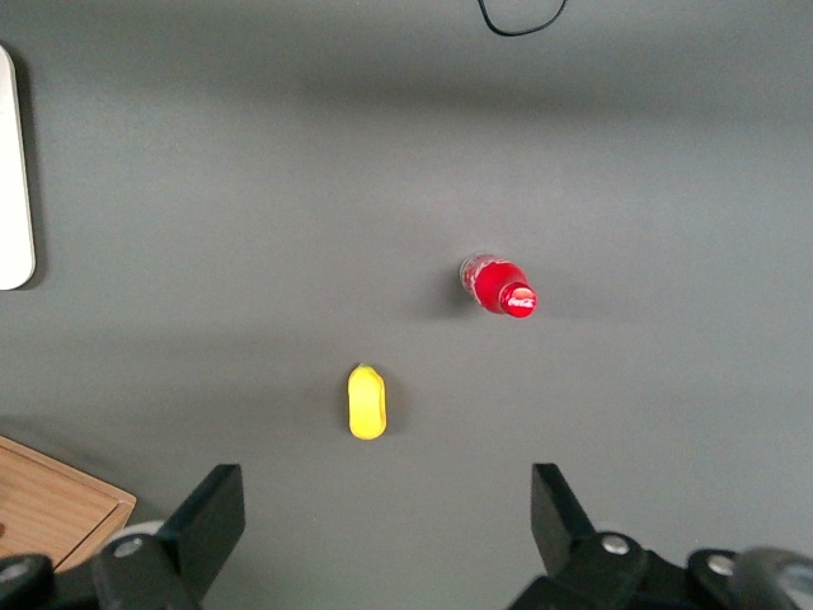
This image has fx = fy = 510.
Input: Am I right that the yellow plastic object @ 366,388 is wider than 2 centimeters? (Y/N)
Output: Y
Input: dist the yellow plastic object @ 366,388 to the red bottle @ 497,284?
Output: 20.2 centimeters
